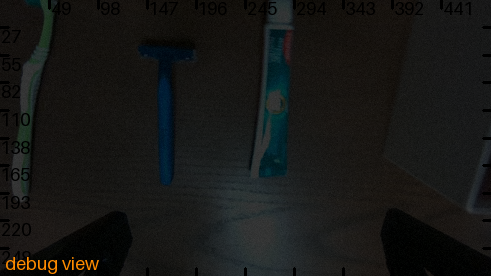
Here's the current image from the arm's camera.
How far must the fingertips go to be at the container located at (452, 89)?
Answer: 160 millimetres
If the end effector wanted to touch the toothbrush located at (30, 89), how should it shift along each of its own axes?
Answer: 163 millimetres left / 13 millimetres up / 119 millimetres forward
